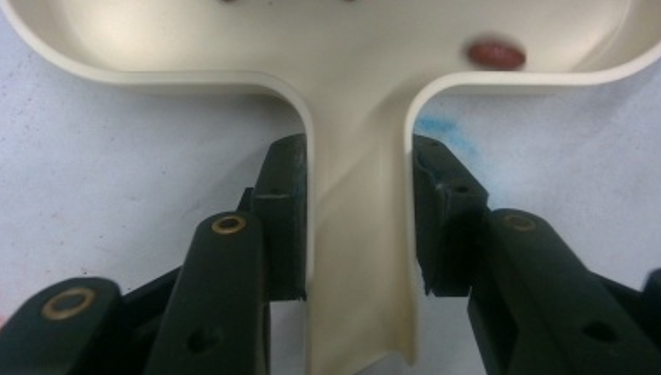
| distance camera to point (399,184) | 9.5 centimetres |
| point (290,214) depth estimate | 6.7 centimetres |
| far object point (30,360) vs point (302,26) | point (302,26) |
